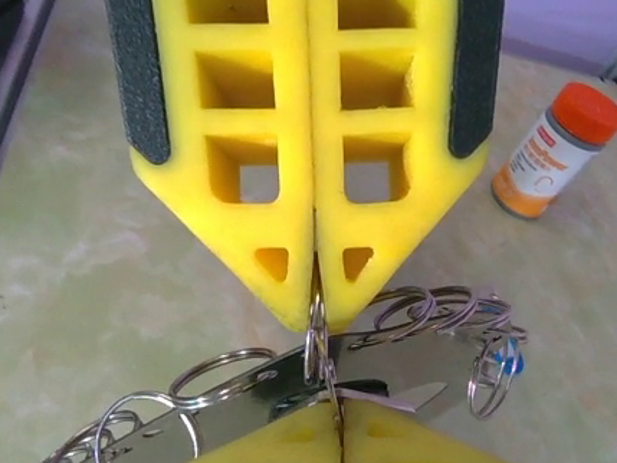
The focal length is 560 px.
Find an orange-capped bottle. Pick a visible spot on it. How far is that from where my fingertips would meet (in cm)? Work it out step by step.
Where the fingertips would meet: at (340, 431), depth ≈ 9.3 cm
Orange-capped bottle: at (583, 118), depth ≈ 40.5 cm
Ahead = object depth - fingertip depth = 40.5 - 9.3 = 31.2 cm
Right of the fingertips ≈ 18.2 cm
Down from the fingertips ≈ -10.5 cm
Distance = sqrt(ahead^2 + right^2 + down^2) = sqrt(31.2^2 + 18.2^2 + (-10.5)^2) = 37.6 cm
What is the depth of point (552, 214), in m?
0.498
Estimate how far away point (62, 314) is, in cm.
28.7
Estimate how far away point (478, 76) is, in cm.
7.6
